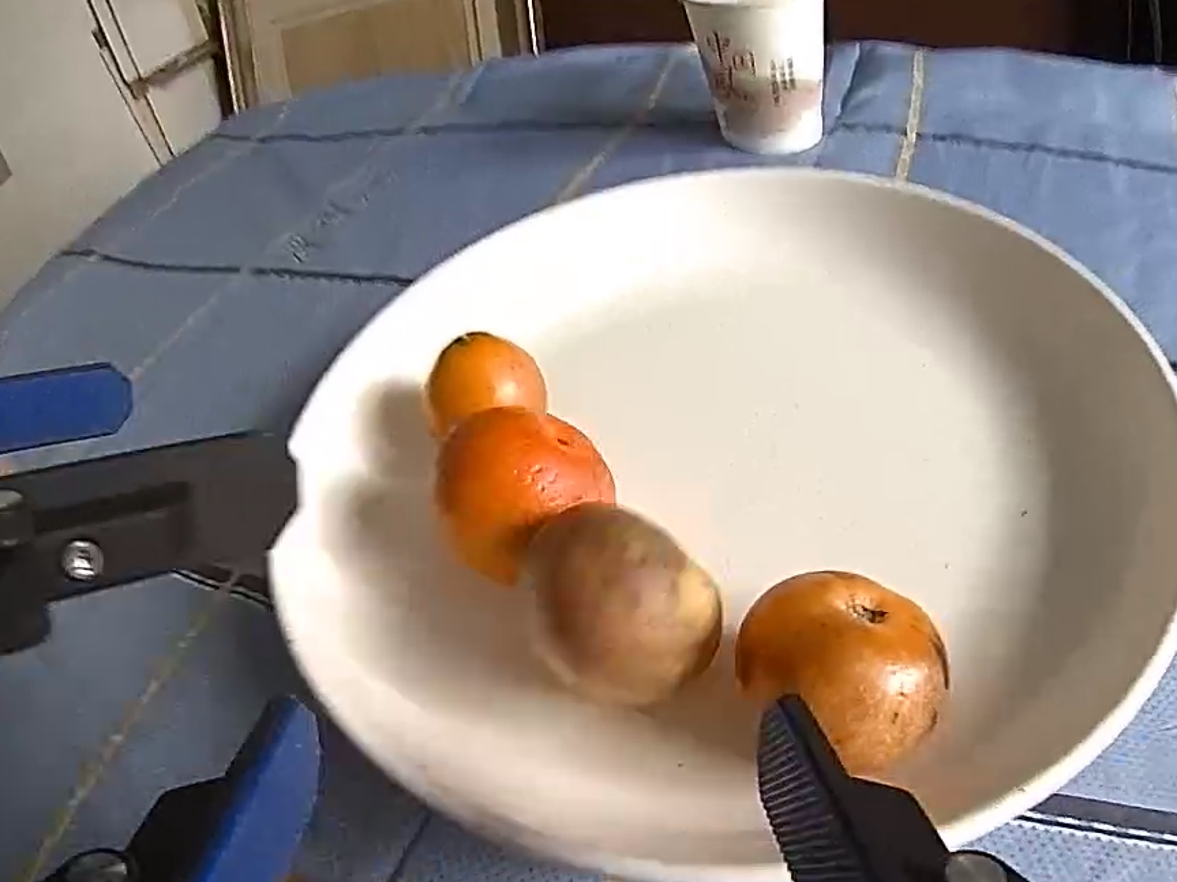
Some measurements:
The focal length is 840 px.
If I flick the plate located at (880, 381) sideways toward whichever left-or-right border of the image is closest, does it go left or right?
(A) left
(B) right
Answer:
(B)
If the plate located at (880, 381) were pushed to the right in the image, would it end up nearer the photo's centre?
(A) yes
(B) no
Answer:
(B)
